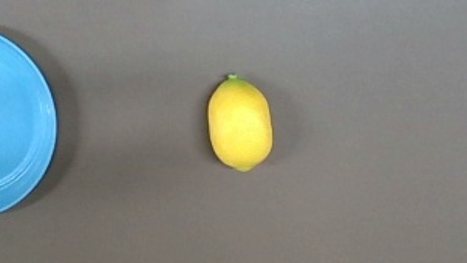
**Ignore everything else; how wide is the lemon, in m? Reply in plain English.**
Maybe 0.057m.

**wondering how long the lemon is
Answer in m. Reply in plain English.**
Looks like 0.092m.

**what depth is the lemon at
Answer in m. Reply in plain English.**
I'd say 0.543m.

